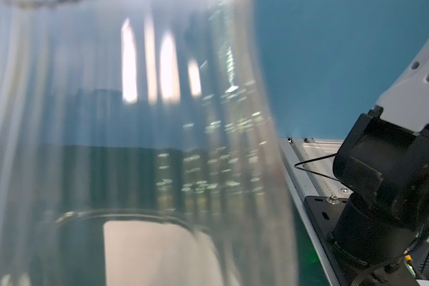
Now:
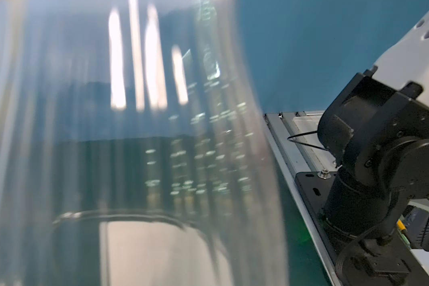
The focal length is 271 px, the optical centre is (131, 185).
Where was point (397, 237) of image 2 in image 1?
[404, 267]
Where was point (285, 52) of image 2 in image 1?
[298, 78]
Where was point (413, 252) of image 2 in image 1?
[419, 282]
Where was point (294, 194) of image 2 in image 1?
[303, 217]
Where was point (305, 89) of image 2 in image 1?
[315, 116]
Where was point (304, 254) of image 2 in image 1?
[312, 275]
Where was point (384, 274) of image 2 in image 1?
out of view
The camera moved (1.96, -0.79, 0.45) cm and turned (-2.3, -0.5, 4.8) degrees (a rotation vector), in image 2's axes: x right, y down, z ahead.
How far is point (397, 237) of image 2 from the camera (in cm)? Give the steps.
Match in image 1: (404, 267)
Lens distortion: small, but non-square pixels can throw off triangulation
Estimated depth: about 27.0 cm
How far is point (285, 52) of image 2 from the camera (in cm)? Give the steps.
Match in image 1: (298, 78)
Lens distortion: small, but non-square pixels can throw off triangulation
Estimated depth: about 46.9 cm
